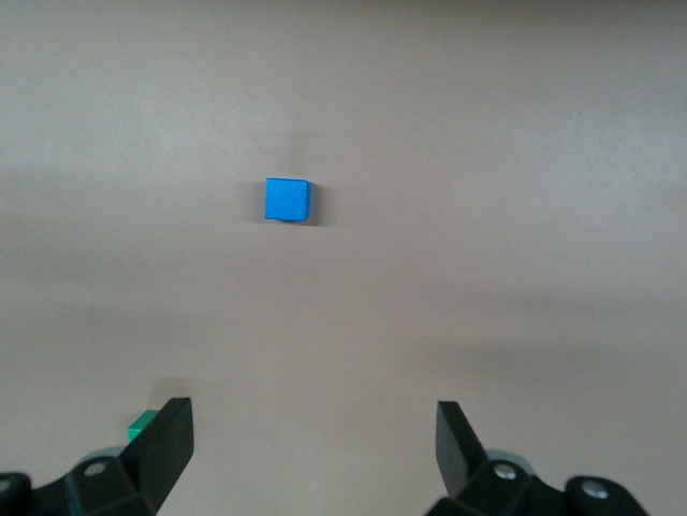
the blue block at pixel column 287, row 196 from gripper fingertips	36 cm
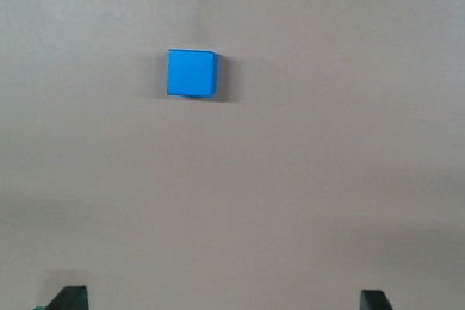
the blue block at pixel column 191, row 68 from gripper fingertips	36 cm
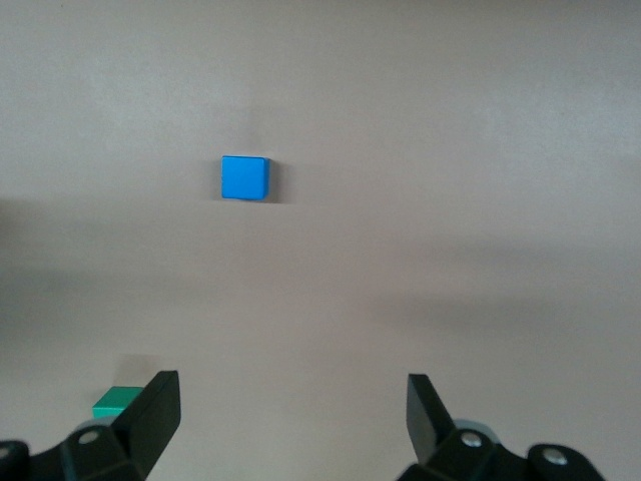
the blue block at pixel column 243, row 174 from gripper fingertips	32 cm
